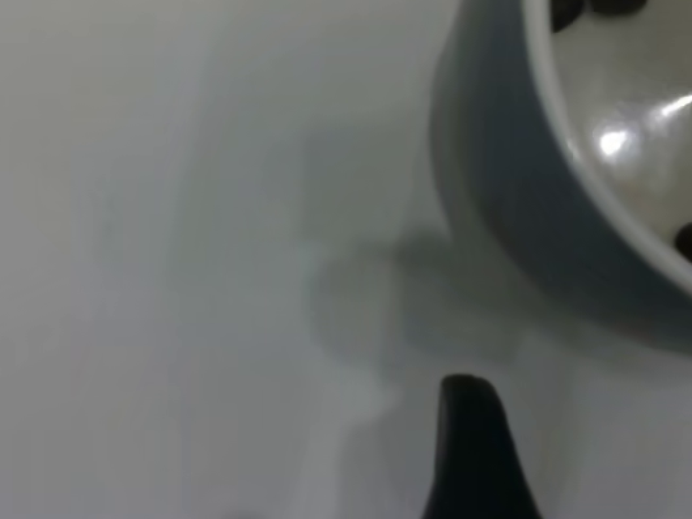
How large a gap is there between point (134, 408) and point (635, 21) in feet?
0.479

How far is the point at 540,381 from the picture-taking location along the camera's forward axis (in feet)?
0.585

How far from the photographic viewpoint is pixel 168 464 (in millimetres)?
193

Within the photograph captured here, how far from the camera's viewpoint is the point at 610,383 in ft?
0.577

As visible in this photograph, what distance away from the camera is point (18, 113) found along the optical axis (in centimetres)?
20.1

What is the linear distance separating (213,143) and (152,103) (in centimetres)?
1.9

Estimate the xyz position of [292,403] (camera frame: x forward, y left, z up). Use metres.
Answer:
(0.187, 0.013, -0.034)

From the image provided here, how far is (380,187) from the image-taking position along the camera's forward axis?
18.4 centimetres

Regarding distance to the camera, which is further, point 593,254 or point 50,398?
point 50,398

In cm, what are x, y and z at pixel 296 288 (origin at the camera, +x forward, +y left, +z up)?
(18.7, 1.2, -0.7)

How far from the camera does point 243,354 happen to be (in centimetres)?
19.0

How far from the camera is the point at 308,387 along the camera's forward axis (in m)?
0.187

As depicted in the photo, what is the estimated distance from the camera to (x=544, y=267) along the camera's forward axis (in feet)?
0.593

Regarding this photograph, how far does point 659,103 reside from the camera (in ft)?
0.585

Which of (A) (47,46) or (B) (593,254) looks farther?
(A) (47,46)

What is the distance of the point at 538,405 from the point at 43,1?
0.154 m

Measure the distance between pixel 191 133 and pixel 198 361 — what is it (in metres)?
0.055

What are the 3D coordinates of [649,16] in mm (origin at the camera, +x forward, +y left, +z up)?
(178, -67, 54)

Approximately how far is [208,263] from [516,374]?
76 mm

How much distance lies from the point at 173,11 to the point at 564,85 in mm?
94

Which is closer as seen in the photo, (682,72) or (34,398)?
(682,72)
